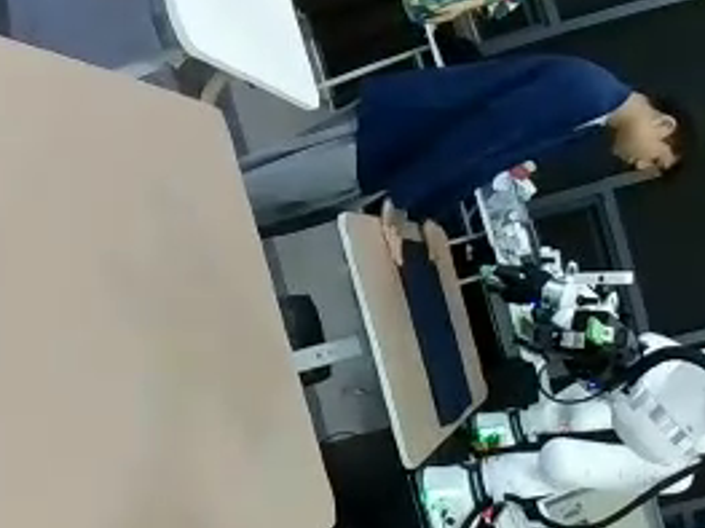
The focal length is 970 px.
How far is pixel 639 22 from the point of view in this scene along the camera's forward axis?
189.10 inches

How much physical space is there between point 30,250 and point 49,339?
79 millimetres

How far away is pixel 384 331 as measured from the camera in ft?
7.275

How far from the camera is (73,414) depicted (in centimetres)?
78.9

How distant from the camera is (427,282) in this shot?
2.712 meters

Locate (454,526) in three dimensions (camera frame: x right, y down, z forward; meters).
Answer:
(0.244, 0.618, 2.238)

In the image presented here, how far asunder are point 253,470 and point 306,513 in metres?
0.147

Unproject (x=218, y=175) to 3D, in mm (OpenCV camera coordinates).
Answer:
(-172, -117, 1254)

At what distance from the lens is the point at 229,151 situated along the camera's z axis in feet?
4.289

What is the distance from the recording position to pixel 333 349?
253.2 cm

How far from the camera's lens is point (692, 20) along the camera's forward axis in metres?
4.733

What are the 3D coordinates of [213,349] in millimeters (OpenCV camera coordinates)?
(-156, 94, 1081)

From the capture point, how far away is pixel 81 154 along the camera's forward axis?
92.9cm

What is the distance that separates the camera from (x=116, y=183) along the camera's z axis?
984 mm
